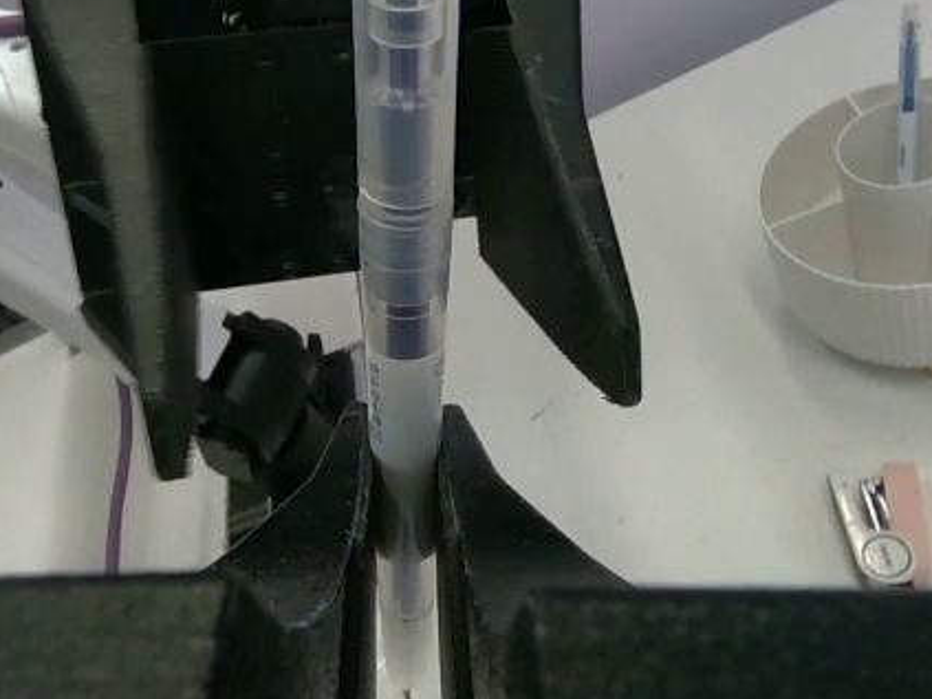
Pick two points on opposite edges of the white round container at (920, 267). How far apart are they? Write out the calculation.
Real size ≈ 12.6 cm
Edge pixels: (920, 122), (920, 367)
Size in pixels = 367 - 122 = 245 px
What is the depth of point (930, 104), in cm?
43.2
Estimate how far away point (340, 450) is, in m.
0.118
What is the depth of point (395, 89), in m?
0.098
